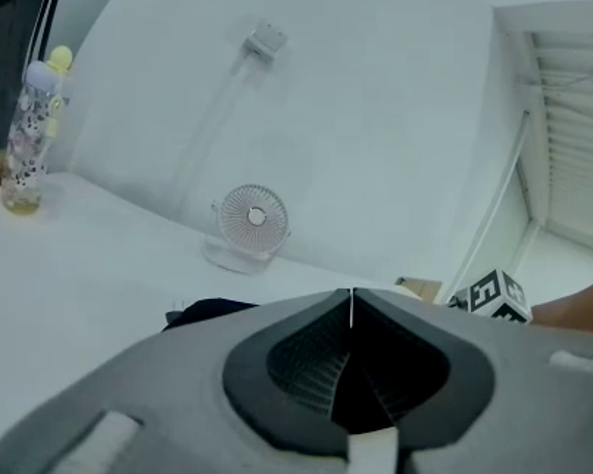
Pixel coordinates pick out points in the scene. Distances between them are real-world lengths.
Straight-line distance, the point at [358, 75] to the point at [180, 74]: 50.2 cm.
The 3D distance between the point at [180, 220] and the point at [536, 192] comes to 444.4 cm.
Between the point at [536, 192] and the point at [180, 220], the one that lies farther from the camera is the point at [536, 192].
